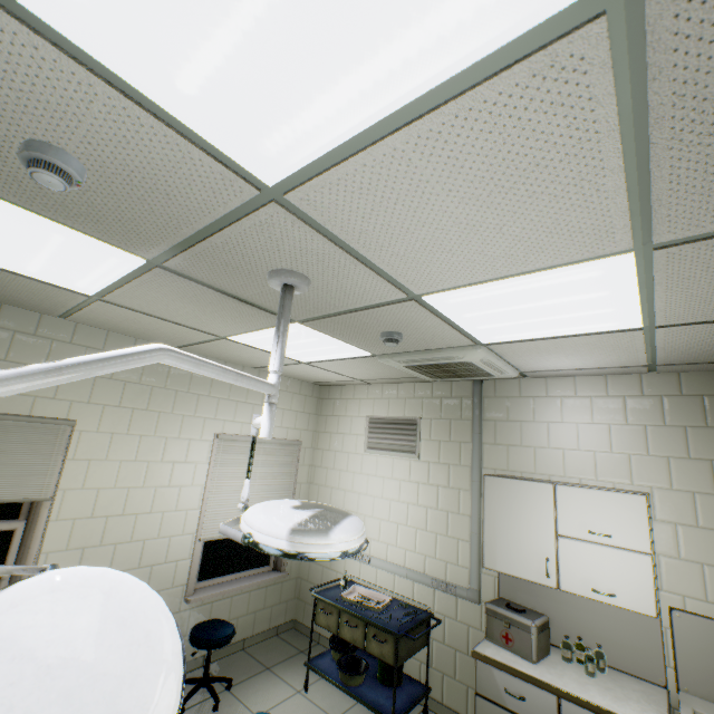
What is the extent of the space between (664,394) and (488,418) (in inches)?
58.7

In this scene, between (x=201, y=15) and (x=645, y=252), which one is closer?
(x=201, y=15)

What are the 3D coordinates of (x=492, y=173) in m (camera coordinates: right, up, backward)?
(0.41, 0.55, -1.08)

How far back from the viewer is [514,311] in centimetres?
207

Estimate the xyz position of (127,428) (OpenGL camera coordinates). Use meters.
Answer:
(-2.24, -0.70, -3.49)

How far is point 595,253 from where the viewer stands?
143 centimetres

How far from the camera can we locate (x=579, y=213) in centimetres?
121

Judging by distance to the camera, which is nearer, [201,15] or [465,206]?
[201,15]

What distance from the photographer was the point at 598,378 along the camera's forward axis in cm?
332

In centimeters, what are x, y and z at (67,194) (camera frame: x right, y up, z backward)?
(-112, 63, -138)

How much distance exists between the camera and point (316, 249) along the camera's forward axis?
1.60 meters

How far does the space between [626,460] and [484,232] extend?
282 cm

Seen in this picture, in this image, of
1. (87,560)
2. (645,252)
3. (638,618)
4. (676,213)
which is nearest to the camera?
(676,213)

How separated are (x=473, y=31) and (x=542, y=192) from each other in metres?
0.56

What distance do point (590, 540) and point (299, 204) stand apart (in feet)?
10.3

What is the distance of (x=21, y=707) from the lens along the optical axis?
2.62 ft

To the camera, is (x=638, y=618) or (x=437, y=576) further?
(x=437, y=576)

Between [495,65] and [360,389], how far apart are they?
4.44 metres

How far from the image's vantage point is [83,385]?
324 centimetres

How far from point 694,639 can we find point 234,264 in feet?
13.1

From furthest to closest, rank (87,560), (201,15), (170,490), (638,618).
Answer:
(170,490) > (87,560) > (638,618) > (201,15)

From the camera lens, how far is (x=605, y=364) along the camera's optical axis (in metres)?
2.94

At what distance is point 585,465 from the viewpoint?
3221 millimetres
